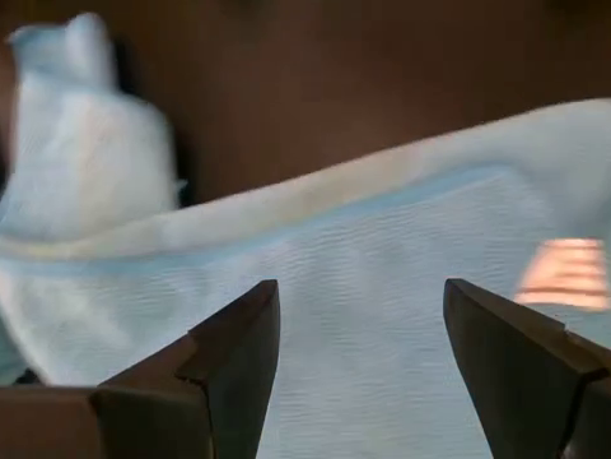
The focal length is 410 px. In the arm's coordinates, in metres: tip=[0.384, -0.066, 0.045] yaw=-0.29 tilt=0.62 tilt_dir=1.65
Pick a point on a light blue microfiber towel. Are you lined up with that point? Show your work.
Light blue microfiber towel: at (115, 267)
Where the gripper would land, going straight down: (379, 310)
Gap right in the image ~ -0.098 m
Gap up in the image ~ 0.017 m
Image right, in the arm's axes = (cos(yaw), sin(yaw)) = (cos(-0.29), sin(-0.29)) = (0.958, -0.286)
Image up, in the arm's axes = (-sin(yaw), cos(yaw)) = (0.286, 0.958)
Move = gap right * image right + gap up * image up = -0.098 * (0.958, -0.286) + 0.017 * (0.286, 0.958) = (-0.089, 0.044) m
Target = tip + move = (0.384, -0.066) + (-0.089, 0.044) = (0.295, -0.022) m
Distance to move = sqrt((-0.089)**2 + 0.044**2) = 0.099 m
Lined up (within 0.02 m)? 0.099 >= 0.02, so no
